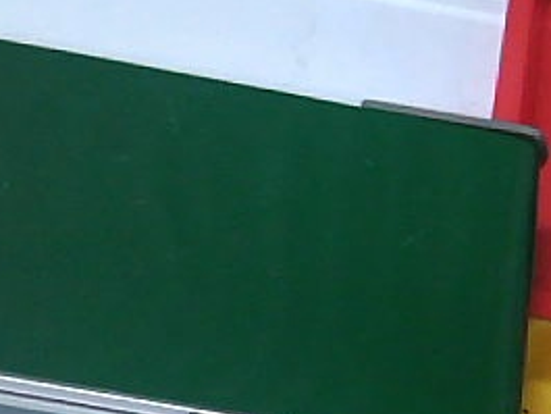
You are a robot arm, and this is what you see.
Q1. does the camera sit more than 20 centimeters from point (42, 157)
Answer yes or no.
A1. Yes

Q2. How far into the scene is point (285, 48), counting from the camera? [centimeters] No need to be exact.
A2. 54 centimeters, roughly.

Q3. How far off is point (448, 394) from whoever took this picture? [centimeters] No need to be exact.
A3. Around 34 centimeters.

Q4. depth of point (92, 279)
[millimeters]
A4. That's 371 millimeters.

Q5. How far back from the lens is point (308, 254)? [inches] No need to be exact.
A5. Roughly 15 inches from the viewpoint.

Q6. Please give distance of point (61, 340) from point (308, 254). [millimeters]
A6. It's about 91 millimeters.

